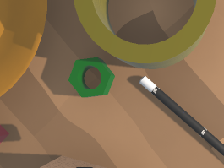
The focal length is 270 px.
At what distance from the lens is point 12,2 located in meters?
0.274

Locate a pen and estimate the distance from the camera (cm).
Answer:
(192, 122), 23.1 cm

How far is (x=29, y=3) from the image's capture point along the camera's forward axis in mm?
261

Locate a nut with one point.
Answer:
(80, 73)

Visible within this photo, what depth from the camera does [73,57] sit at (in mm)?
266

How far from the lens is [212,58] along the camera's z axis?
23.7cm
